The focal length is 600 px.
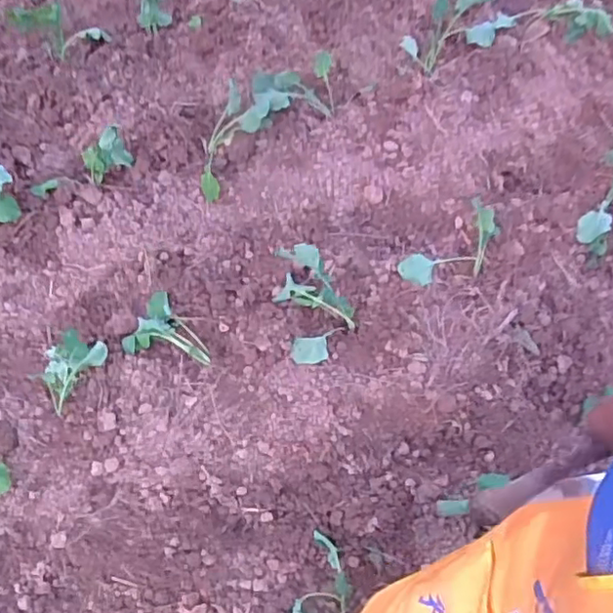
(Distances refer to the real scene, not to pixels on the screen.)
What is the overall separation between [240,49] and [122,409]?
137.7cm

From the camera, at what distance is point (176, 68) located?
6.946ft

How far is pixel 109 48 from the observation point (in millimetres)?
2140

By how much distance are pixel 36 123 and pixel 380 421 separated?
144.2 centimetres

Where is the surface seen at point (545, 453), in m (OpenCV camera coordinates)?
(0.511, 0.333, 1.394)

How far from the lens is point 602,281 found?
66.38 inches

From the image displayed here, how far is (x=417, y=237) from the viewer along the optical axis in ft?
5.915

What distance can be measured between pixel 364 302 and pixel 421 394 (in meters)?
0.287

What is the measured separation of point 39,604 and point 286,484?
60.6 centimetres

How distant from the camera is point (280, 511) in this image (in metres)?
1.275

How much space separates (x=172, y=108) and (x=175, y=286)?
0.705 metres

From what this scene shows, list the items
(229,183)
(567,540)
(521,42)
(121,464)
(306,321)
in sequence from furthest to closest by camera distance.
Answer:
(521,42), (229,183), (306,321), (121,464), (567,540)

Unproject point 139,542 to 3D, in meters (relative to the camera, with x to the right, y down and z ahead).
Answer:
(-0.369, 0.520, 1.231)

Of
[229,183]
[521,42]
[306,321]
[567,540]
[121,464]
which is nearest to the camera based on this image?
[567,540]

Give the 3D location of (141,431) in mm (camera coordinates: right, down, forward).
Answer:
(-386, 291, 1328)

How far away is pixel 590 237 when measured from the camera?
173.5 cm

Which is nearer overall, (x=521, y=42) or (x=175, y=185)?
(x=175, y=185)

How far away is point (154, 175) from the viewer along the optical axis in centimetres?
182.8

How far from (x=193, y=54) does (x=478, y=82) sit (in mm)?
929

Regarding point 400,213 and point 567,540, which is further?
point 400,213

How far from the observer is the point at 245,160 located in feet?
6.128

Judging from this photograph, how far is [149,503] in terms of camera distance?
1.266 metres

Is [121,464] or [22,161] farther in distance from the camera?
[22,161]
